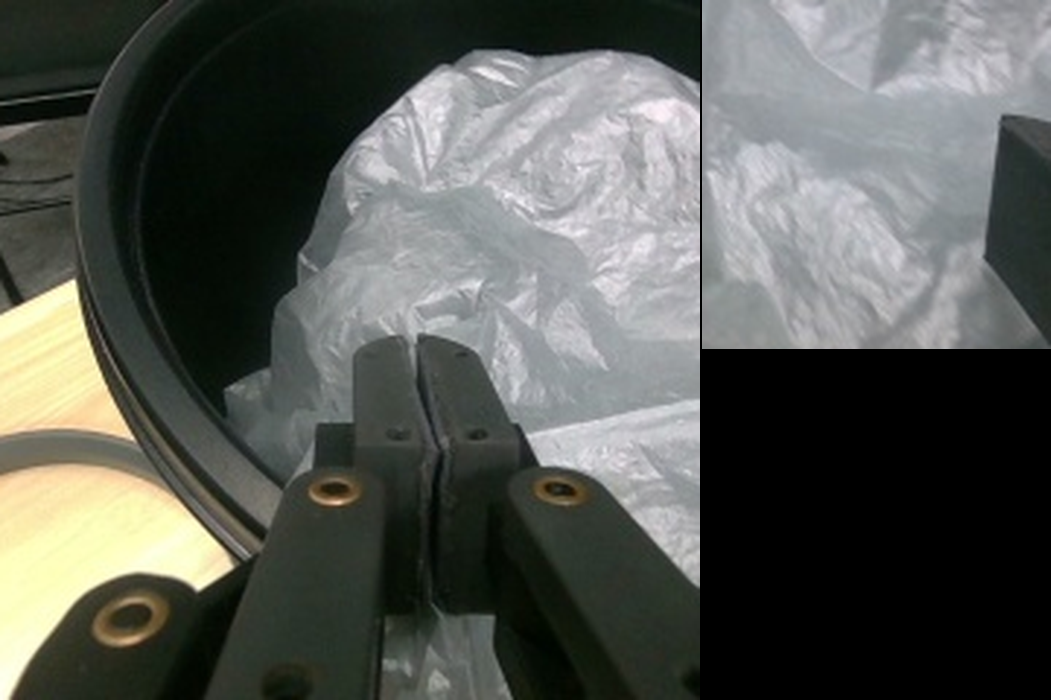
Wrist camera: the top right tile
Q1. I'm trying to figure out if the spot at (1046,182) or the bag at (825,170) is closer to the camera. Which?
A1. the spot at (1046,182)

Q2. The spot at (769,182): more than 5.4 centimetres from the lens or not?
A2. yes

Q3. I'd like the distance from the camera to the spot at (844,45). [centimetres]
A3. 16 centimetres

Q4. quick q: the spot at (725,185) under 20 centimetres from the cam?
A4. yes

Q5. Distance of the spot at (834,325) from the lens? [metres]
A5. 0.11 metres

